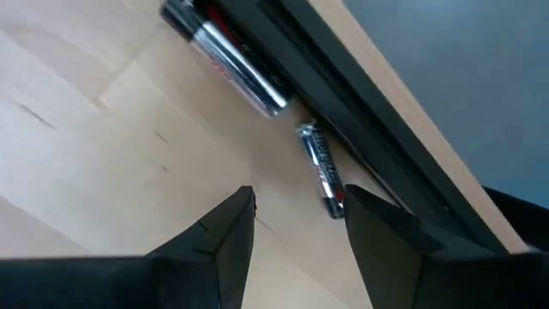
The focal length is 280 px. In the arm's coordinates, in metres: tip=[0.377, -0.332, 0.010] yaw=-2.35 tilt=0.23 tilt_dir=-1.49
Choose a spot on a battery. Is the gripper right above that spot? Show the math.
Battery: at (313, 141)
Spot straight below the gripper: (294, 192)
Error right in the picture ~ 0.006 m
Error up in the picture ~ 0.023 m
Picture right, in the arm's axes = (cos(yaw), sin(yaw)) = (cos(-2.35), sin(-2.35)) = (-0.703, -0.711)
Picture up, in the arm's axes = (-sin(yaw), cos(yaw)) = (0.711, -0.703)
Move = error right * picture right + error up * picture up = 0.006 * (-0.703, -0.711) + 0.023 * (0.711, -0.703) = (0.012, -0.020) m
New position = tip + move = (0.377, -0.332) + (0.012, -0.020) = (0.389, -0.352) m
Length of the move = sqrt(0.012**2 + (-0.020)**2) = 0.023 m
Lined up (within 0.02 m)? 0.023 >= 0.02, so no
